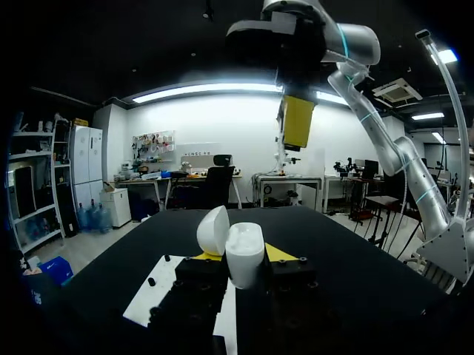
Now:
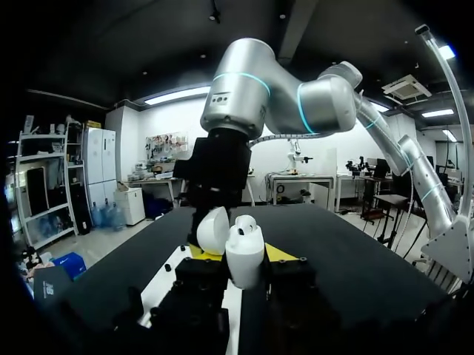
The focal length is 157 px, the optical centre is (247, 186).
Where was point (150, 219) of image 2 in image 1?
[136, 220]
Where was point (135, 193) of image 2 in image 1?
[121, 194]
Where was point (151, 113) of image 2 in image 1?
[138, 112]
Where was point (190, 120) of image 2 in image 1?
[177, 119]
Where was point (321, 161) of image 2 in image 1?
[309, 162]
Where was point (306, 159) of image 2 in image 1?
[293, 160]
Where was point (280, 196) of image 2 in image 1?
[267, 197]
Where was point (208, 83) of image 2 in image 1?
[198, 82]
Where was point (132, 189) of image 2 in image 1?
[118, 190]
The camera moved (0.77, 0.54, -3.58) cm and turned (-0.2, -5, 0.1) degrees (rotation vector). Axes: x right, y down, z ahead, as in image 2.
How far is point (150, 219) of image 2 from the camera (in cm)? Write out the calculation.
In image 1: (136, 220)
Lens distortion: too large to triangulate
Depth ≈ 249.8 cm
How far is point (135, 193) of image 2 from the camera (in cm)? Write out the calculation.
In image 1: (121, 194)
Lens distortion: too large to triangulate
Depth ≈ 222.6 cm
